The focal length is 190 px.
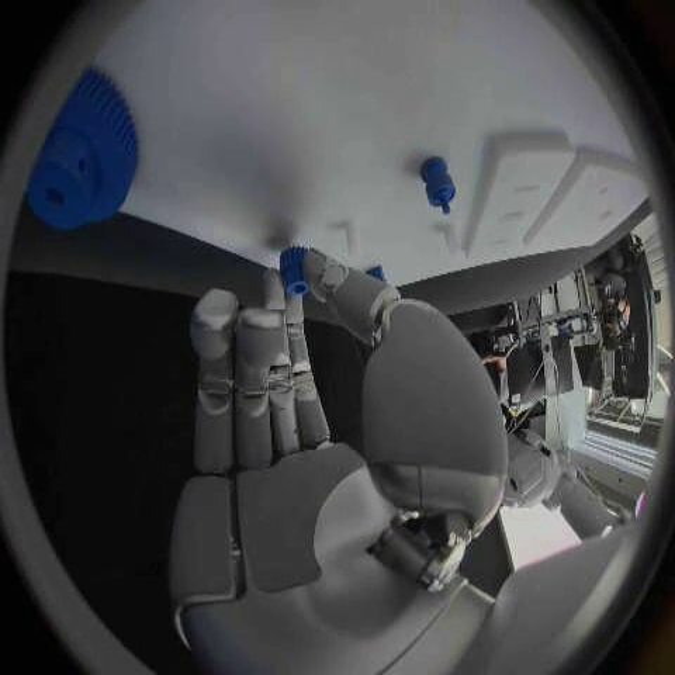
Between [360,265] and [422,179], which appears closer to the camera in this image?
[422,179]

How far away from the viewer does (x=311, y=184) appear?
0.260 feet

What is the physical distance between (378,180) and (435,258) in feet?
0.376

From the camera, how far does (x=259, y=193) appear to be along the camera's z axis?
0.254 feet

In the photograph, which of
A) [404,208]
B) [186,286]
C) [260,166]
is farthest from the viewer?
[186,286]

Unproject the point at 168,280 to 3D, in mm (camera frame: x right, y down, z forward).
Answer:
(-148, -40, 131)

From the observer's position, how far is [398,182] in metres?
0.081

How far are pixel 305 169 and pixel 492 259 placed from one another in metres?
0.214

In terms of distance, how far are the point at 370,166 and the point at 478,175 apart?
0.198ft

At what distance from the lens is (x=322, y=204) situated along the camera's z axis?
9.3cm

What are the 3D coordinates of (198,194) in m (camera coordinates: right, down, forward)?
(-0.062, -0.053, 0.066)

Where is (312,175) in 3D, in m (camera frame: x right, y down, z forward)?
(-0.009, -0.058, 0.074)

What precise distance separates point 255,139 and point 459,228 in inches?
5.48

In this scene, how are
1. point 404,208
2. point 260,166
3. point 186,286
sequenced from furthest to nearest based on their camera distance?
point 186,286
point 404,208
point 260,166

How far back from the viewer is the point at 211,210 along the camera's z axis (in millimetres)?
78

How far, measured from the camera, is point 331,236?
0.122 metres

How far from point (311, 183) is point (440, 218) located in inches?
3.45

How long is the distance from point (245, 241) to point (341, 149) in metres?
0.075

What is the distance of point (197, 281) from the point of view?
0.484 feet

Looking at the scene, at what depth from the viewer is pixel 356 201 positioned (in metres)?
0.093

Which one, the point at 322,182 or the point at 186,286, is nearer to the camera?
the point at 322,182

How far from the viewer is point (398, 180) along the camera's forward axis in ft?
0.262

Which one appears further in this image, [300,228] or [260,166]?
[300,228]
